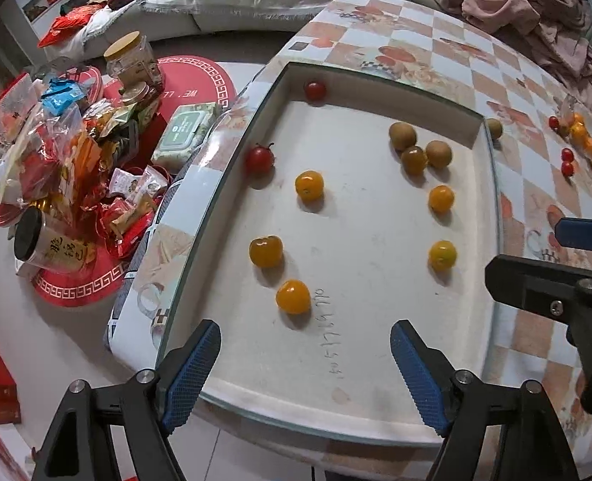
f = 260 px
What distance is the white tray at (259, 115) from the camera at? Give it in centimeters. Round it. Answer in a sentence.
Seen from the camera, the white tray at (259, 115) lies at a depth of 20cm.
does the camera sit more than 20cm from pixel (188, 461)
yes
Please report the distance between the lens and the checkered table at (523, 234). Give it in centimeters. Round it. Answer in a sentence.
The checkered table at (523, 234) appears at a camera distance of 19cm.
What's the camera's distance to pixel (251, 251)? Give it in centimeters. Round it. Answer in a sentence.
The camera is separated from pixel (251, 251) by 17cm.
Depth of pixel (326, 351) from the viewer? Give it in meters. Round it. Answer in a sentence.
Relative to the camera, pixel (326, 351) sits at a depth of 0.16m.
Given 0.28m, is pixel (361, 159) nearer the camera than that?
yes
